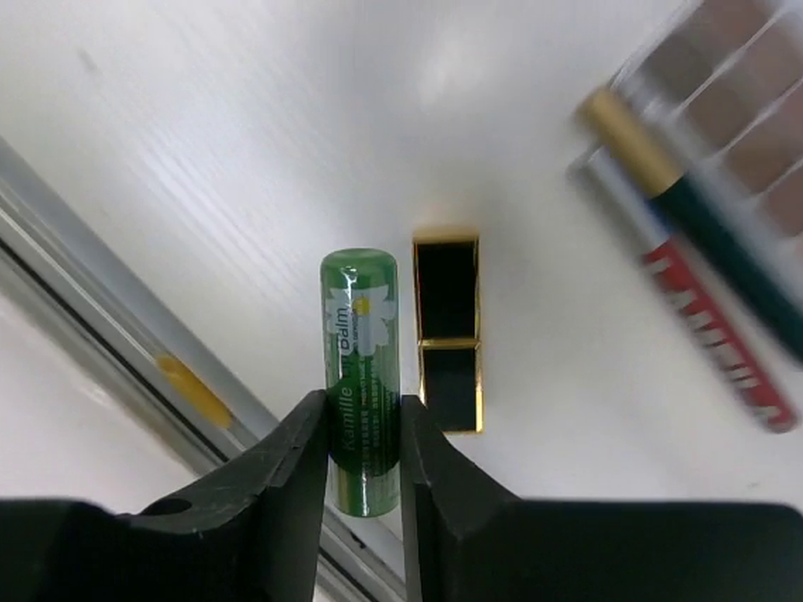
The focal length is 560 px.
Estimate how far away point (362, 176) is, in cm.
19.6
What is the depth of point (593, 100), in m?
0.18
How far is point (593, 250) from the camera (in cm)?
20.0
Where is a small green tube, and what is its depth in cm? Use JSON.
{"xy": [359, 278], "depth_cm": 12.4}
